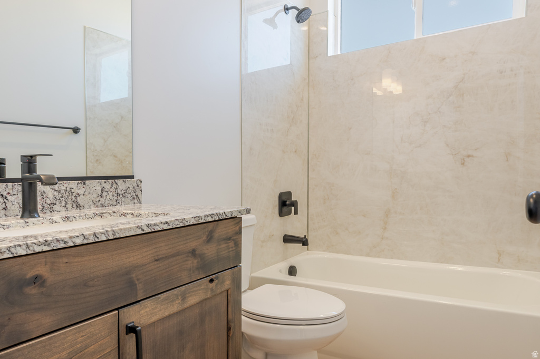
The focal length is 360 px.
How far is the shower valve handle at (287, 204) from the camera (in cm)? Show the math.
Edges: (288, 191), (288, 215)
Real size ~ 16.7 cm
Size in the image = 215 - 191 = 24 px
Distance = focal length * real size / size in the image = 360 * 16.7 / 24 = 250.5 cm
